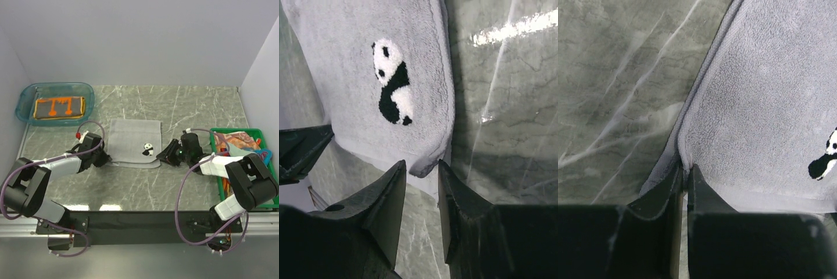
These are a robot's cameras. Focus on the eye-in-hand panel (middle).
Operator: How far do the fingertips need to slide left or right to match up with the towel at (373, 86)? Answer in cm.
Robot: 4.4 cm left
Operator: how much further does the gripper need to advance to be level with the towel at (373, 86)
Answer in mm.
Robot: About 80 mm
